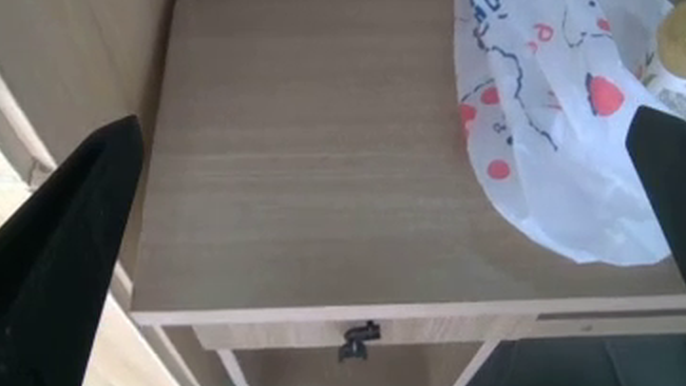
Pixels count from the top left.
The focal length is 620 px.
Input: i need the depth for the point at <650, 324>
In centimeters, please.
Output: 56.4 centimeters
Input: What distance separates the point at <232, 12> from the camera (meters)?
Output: 0.594 meters
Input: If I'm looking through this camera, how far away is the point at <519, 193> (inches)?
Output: 17.7 inches
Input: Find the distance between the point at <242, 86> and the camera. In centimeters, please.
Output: 54.8 centimeters
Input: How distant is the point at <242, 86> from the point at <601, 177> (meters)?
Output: 0.295 meters
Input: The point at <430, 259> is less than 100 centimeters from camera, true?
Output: yes
